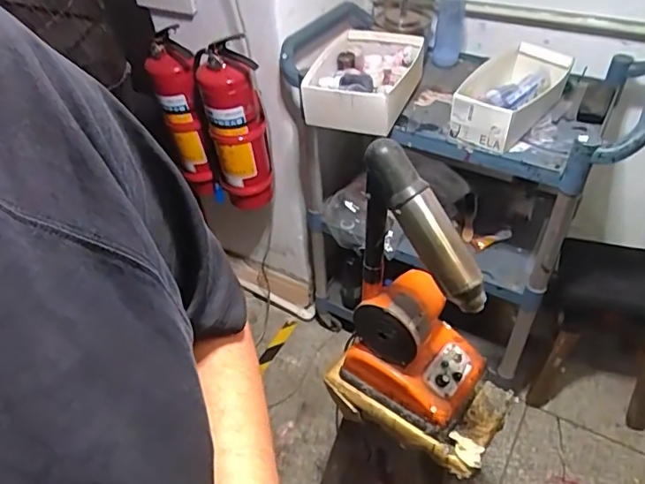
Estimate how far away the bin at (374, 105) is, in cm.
118.2
